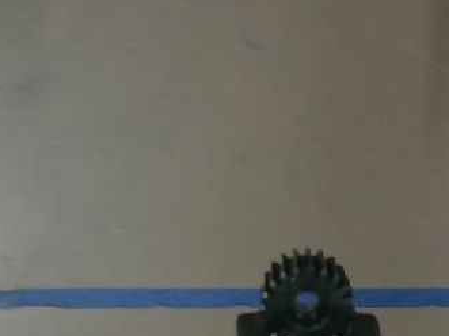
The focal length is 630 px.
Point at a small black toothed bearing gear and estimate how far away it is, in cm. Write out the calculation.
Location: (308, 309)
Opposite edges: (264, 304), (351, 293)
Span in the image = sqrt((351 - 264)**2 + (304 - 293)**2) = 88 px
True span ~ 2.1 cm
Depth = focal length * true span / span in the image = 630 * 2.1 / 88 = 15.0 cm
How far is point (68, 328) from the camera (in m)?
0.29
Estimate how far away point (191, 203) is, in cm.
27.3
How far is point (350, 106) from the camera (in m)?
0.26
